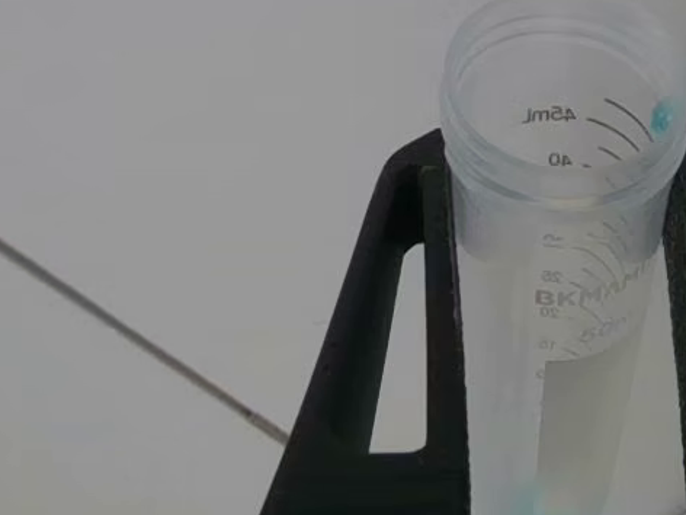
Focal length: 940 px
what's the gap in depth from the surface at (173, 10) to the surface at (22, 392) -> roughly 5.2 centimetres
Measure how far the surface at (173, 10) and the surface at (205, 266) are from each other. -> roughly 8.9 centimetres
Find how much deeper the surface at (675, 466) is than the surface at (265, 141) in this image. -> roughly 10.1 centimetres
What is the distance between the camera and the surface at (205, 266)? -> roughly 33.3 centimetres
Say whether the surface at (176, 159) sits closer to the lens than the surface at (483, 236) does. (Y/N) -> N
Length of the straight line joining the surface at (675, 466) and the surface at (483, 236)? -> roughly 34.0 centimetres
